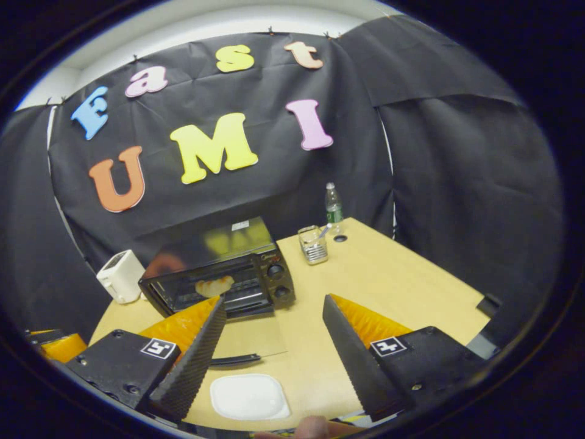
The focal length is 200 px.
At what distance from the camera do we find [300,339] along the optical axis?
342 millimetres

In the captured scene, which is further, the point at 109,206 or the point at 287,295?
the point at 109,206

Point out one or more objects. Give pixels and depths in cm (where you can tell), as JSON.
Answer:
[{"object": "bottle", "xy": [333, 207], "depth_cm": 78.3}, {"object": "bread", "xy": [214, 285], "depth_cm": 45.4}, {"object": "glass holder", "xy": [312, 244]}]

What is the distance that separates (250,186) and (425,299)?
2.708ft

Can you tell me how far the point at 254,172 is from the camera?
85.8 cm

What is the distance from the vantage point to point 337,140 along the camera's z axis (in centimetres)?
93.6

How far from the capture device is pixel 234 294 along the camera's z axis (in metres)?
0.451

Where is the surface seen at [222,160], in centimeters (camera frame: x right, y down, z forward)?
(-31.0, -30.6, 80.8)

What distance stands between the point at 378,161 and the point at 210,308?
116.0 cm

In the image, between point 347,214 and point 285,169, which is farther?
point 347,214

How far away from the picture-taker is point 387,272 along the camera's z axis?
0.502 metres

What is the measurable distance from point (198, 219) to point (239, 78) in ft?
2.767

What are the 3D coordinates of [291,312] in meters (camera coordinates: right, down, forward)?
(0.003, 0.258, 0.429)

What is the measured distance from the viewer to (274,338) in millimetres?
351

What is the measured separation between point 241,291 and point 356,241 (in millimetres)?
467

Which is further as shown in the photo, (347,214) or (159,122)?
(347,214)

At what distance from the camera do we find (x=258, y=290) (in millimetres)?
455

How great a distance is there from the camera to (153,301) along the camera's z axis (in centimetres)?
33.2
